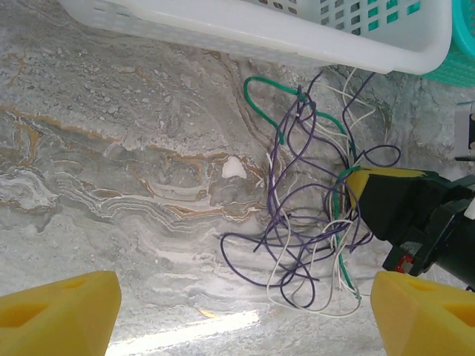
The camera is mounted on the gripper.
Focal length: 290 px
In which direction, right or left, would the teal basket seen at column 456, row 70 travel across the frame if it were taken away from the middle? Answer in JSON.

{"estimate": "right"}

Scanning the photo from its right edge to its left, does the centre come after or before the white basket seen at column 404, row 36? Answer in JSON.

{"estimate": "after"}

